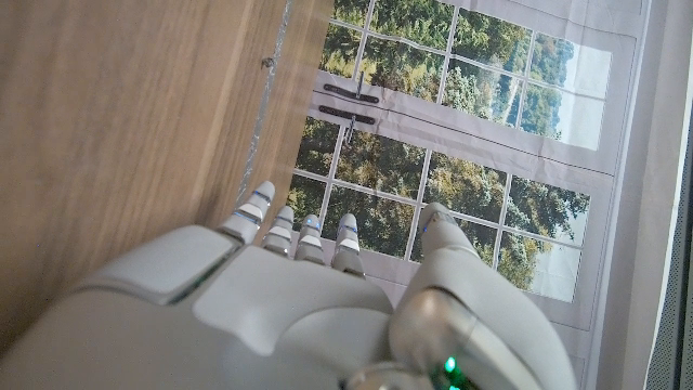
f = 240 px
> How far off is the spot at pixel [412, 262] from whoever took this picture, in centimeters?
It's 52.6 cm away.
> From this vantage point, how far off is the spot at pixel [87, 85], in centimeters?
8.4 cm from the camera.
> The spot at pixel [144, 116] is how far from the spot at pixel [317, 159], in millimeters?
Around 417 mm, point to point.
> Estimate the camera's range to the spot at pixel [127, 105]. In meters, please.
It's 0.101 m away.
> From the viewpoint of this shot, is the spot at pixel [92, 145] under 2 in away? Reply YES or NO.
NO.
